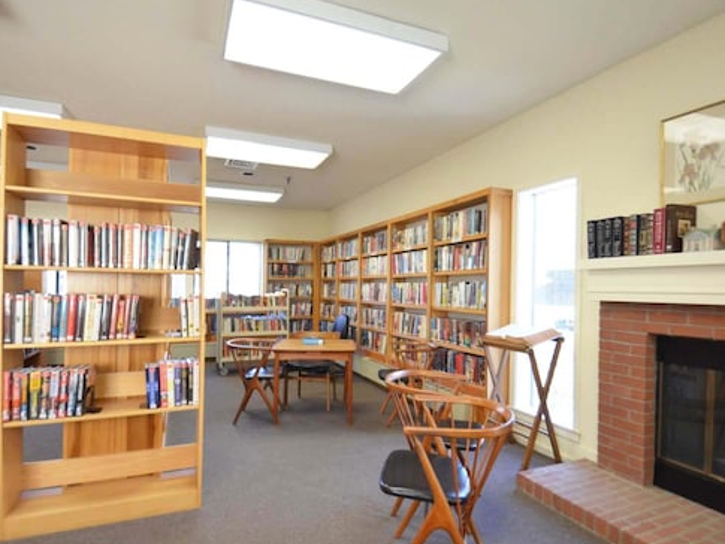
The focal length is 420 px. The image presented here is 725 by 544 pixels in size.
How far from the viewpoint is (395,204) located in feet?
19.4

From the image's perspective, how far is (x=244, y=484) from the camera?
281cm

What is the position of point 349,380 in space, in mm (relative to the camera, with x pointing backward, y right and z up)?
(-4257, -141, -1100)

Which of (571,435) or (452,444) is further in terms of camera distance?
(571,435)

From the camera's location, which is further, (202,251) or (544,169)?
(544,169)

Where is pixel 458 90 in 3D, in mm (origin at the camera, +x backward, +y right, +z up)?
(-3281, 720, 1372)

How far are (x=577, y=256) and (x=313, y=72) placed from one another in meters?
2.27

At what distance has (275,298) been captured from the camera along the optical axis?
696 centimetres

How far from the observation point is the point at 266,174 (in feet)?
18.7

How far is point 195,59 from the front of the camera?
2.84m

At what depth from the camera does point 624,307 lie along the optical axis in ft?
9.12

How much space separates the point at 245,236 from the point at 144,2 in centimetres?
558

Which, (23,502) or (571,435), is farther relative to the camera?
(571,435)

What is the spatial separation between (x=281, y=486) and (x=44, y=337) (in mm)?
1706

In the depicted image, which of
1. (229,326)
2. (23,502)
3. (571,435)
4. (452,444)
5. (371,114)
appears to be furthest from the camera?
(229,326)

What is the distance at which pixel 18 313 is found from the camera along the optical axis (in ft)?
7.20

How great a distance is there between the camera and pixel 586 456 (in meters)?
3.02

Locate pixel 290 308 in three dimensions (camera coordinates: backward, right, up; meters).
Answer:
(-7.83, -1.34, -0.69)

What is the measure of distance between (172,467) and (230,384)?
3185mm

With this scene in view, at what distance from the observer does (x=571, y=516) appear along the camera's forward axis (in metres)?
2.40

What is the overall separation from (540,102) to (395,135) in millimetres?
1339

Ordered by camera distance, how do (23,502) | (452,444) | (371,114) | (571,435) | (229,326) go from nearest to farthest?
1. (452,444)
2. (23,502)
3. (571,435)
4. (371,114)
5. (229,326)

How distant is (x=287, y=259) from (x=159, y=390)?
5.53 metres
